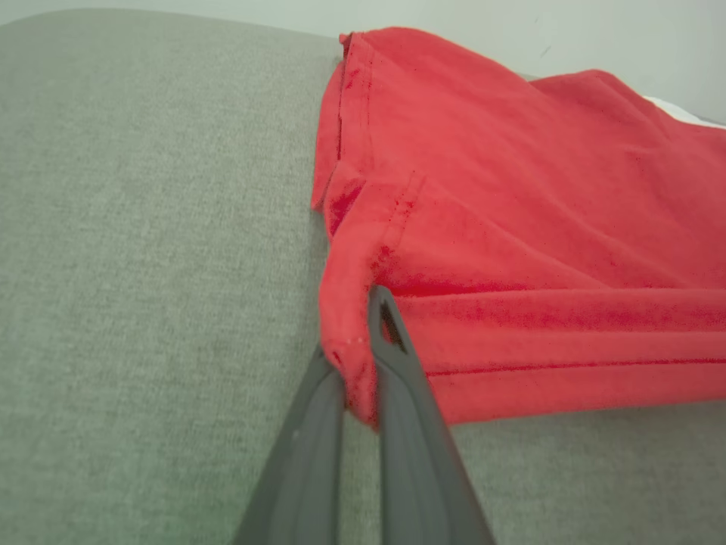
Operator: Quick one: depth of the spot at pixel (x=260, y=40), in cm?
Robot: 29.0 cm
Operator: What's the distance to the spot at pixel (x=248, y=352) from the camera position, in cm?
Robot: 12.1 cm
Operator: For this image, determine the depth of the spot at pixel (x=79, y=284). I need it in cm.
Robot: 12.4 cm
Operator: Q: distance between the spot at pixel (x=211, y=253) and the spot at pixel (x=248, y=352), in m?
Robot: 0.044 m
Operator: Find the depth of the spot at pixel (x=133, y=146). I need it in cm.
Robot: 17.1 cm
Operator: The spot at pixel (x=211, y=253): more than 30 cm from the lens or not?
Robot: nope
